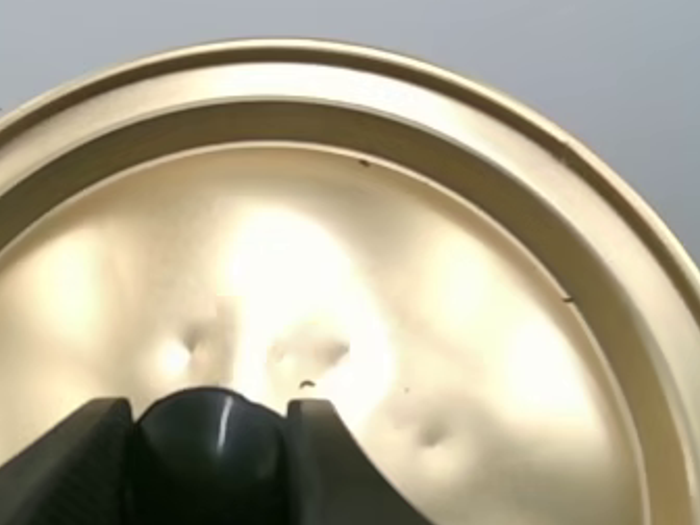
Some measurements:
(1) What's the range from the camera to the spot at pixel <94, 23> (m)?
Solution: 0.630 m.
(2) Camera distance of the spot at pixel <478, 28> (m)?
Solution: 0.587 m.
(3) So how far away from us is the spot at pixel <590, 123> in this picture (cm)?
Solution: 59.2 cm.
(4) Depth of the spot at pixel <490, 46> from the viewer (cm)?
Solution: 58.9 cm.
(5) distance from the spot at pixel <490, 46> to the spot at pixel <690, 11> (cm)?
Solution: 13.6 cm.
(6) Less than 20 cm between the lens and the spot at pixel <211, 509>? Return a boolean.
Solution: True
